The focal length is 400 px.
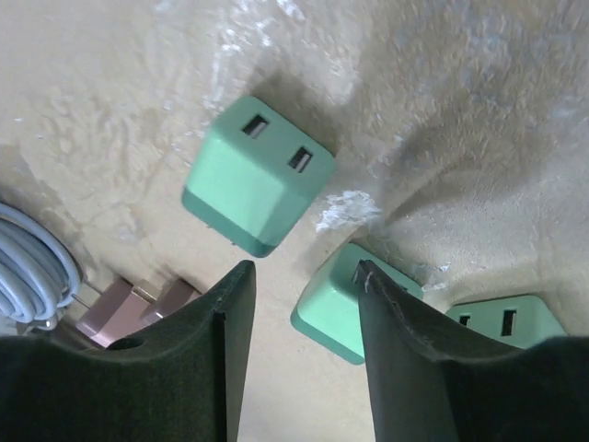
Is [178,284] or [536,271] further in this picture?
[178,284]

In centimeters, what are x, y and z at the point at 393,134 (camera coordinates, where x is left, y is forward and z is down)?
(-3.1, 12.5, -2.7)

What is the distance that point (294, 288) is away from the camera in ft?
0.690

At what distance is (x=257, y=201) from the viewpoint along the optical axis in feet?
0.438

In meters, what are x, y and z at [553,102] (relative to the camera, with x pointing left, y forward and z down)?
(-0.066, 0.099, -0.030)

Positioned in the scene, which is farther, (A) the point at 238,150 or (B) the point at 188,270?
(B) the point at 188,270

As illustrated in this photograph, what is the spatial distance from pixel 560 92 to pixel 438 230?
0.197 feet

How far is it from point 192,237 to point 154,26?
0.111 meters

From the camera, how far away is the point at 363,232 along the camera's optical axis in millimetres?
161

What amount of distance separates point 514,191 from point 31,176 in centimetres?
26.5

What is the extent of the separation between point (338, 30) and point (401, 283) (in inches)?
3.86

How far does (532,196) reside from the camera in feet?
0.389

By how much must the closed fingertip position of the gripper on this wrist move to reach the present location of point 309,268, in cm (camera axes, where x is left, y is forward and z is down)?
(-0.3, 4.3, 0.5)

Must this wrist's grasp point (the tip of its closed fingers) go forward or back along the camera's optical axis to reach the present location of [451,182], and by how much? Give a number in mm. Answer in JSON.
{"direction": "back", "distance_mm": 22}

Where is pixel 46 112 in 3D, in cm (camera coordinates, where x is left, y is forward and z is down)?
(12.0, 19.8, -5.2)

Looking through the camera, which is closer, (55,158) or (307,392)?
(55,158)

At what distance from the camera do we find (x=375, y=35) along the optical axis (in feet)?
0.354

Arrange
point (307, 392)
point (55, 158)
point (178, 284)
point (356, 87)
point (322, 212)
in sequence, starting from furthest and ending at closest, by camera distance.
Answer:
point (307, 392) → point (178, 284) → point (55, 158) → point (322, 212) → point (356, 87)

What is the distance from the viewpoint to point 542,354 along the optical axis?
37 mm

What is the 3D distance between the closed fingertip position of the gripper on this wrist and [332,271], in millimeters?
12

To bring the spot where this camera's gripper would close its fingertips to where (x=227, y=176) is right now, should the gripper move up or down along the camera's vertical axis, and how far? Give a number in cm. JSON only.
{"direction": "up", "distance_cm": 3.2}

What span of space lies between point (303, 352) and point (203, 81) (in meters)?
0.179

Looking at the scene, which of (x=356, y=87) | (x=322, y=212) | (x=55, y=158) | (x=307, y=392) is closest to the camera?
(x=356, y=87)

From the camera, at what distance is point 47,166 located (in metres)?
0.234

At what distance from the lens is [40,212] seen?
0.282 metres

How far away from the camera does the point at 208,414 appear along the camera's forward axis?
0.082m

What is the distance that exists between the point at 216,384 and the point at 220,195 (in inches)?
2.67
